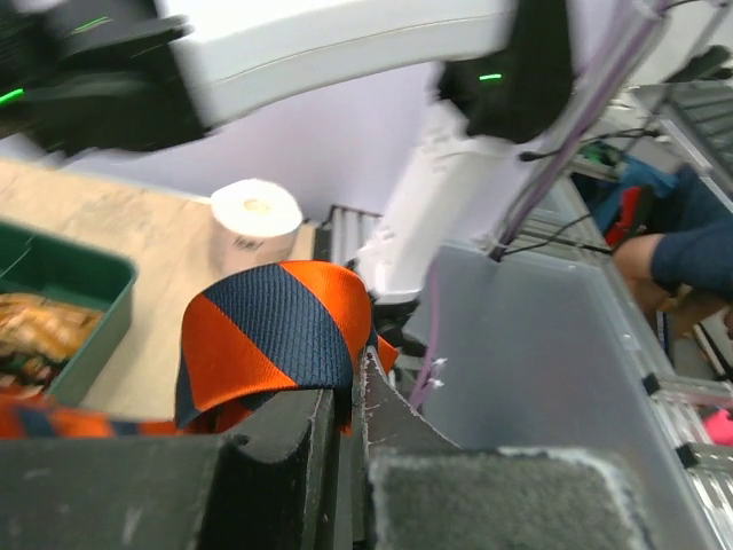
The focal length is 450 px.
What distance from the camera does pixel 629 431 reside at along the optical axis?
0.636 m

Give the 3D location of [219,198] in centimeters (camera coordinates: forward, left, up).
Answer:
(55.1, 19.1, 9.9)

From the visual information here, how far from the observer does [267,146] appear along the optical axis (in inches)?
26.96

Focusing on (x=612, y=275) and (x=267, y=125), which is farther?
(x=612, y=275)

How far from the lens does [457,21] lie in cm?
26.3

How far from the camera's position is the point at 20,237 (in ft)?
1.527

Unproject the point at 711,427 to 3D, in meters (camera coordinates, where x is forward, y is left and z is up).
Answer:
(0.685, -0.525, -0.232)

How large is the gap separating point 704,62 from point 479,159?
106.8 centimetres

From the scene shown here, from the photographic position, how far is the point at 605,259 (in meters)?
0.939

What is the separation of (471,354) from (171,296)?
41.2 centimetres

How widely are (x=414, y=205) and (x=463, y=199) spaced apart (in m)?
0.043

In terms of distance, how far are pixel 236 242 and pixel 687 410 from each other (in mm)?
728

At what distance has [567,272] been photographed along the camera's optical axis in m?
0.860

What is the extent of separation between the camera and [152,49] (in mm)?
202

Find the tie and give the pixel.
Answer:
[275,332]

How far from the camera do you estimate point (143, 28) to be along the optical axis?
0.664 feet

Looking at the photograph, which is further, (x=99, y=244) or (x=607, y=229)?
(x=607, y=229)
